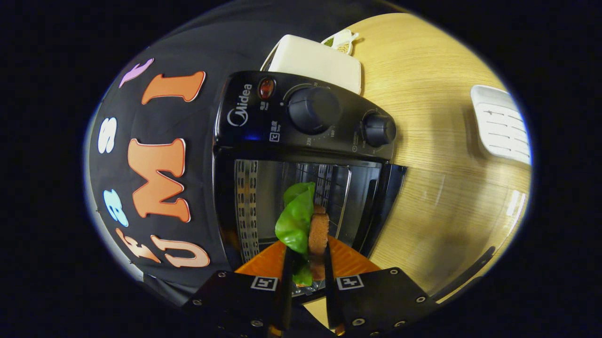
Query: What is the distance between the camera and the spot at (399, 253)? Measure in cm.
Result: 15.6 cm
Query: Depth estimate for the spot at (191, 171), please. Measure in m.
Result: 0.448 m
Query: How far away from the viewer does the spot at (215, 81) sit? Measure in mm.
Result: 404 mm
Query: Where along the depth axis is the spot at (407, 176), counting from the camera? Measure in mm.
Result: 165 mm
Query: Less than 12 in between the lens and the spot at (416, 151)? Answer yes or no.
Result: yes
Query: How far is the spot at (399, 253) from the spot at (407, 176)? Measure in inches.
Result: 4.8 in
